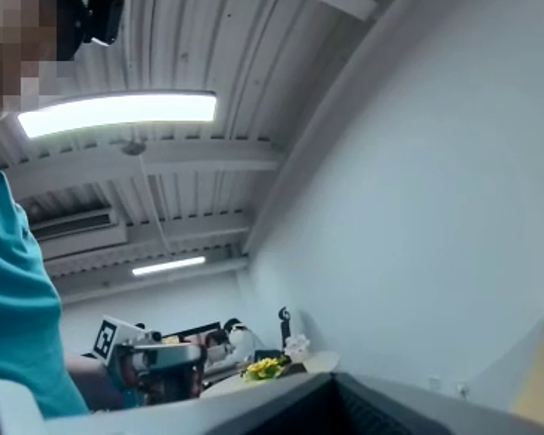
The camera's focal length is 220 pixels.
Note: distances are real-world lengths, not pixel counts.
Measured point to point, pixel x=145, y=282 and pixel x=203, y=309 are 112 cm apart.
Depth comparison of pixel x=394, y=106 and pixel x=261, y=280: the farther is pixel x=261, y=280.
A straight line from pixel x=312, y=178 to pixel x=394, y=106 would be 90 cm long.
